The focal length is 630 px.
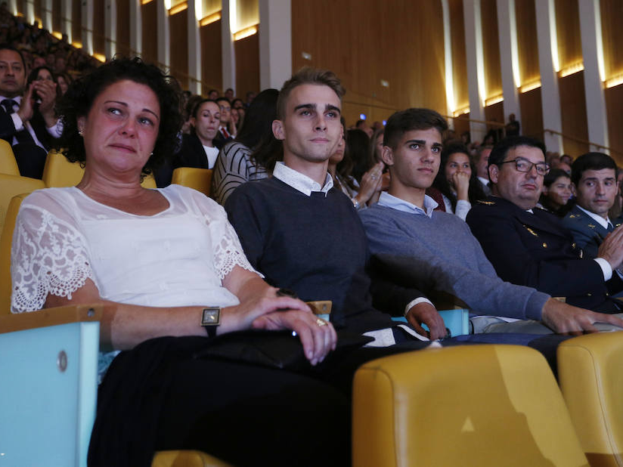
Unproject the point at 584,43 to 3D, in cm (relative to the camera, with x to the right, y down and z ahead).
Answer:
(403, -281, 935)

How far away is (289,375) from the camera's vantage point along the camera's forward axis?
3.25 ft

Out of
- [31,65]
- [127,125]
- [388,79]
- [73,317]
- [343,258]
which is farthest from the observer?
[388,79]

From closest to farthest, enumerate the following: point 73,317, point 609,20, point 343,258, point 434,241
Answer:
point 73,317
point 343,258
point 434,241
point 609,20

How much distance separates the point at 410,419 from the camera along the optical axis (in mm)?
776

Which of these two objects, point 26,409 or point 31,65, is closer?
point 26,409

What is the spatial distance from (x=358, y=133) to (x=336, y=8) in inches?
289

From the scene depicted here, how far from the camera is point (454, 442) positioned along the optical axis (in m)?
0.82

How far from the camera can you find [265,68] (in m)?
8.95

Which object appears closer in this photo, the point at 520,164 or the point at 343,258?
the point at 343,258

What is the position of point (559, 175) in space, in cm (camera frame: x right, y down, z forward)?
(168, -39, 430)

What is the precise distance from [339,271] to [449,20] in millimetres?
11276

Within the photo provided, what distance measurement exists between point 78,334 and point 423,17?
1176cm

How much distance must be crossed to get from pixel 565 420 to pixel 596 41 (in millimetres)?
9596

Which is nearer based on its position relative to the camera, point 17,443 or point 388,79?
point 17,443

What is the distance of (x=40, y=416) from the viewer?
1.05 meters

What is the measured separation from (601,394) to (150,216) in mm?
965

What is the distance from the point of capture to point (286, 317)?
1.15 m

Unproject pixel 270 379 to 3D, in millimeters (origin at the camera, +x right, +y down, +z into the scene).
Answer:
(-63, 224, 967)

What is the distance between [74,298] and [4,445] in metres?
0.28

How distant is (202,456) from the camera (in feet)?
2.98

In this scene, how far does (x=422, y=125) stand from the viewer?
88.7 inches

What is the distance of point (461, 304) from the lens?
1869 mm
